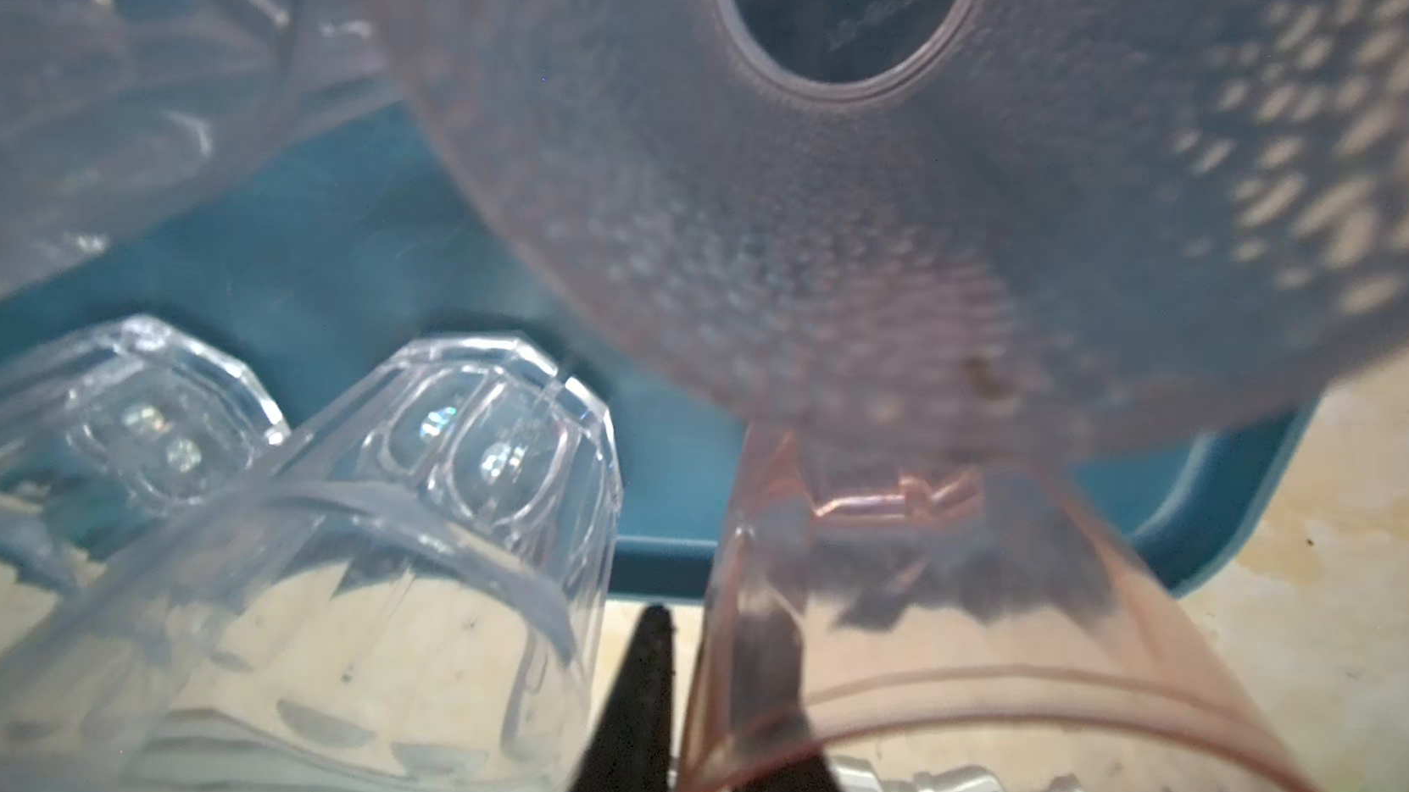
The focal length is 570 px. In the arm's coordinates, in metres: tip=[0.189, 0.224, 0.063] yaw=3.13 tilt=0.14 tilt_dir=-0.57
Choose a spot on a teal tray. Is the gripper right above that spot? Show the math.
Teal tray: at (665, 514)
Where the gripper would land: (719, 456)
Gap right in the picture ≈ -0.015 m
Gap up in the picture ≈ -0.020 m
Picture right, in the arm's axes = (cos(yaw), sin(yaw)) = (cos(3.13), sin(3.13)) = (-1.000, 0.012)
Picture up, in the arm's axes = (-sin(yaw), cos(yaw)) = (-0.012, -1.000)
Move = gap right × picture right + gap up × picture up = -0.015 × (-1.000, 0.012) + (-0.020) × (-0.012, -1.000) = (0.015, 0.020) m
Goal = tip + move = (0.189, 0.224) + (0.015, 0.020) = (0.204, 0.244) m
Distance to move = √(0.015² + 0.020²) = 0.025 m
Lined up (within 0.02 m)? 0.025 ≥ 0.02, so no
